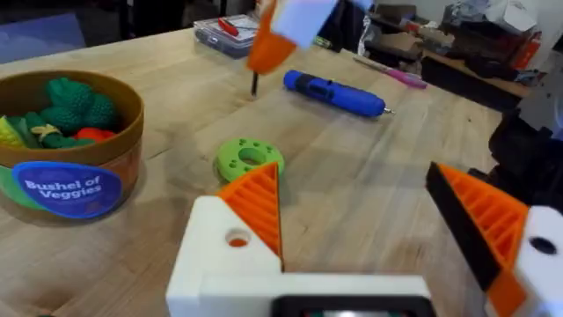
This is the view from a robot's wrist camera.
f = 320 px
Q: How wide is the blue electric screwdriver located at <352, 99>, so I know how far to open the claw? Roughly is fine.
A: Approx. 4 cm.
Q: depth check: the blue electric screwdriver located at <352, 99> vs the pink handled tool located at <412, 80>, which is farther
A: The pink handled tool.
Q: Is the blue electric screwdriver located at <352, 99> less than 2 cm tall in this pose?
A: No.
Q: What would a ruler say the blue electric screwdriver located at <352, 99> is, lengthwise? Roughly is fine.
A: Approx. 24 cm.
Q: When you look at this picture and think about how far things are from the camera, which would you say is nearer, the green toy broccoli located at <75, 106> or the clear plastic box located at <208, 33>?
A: The green toy broccoli.
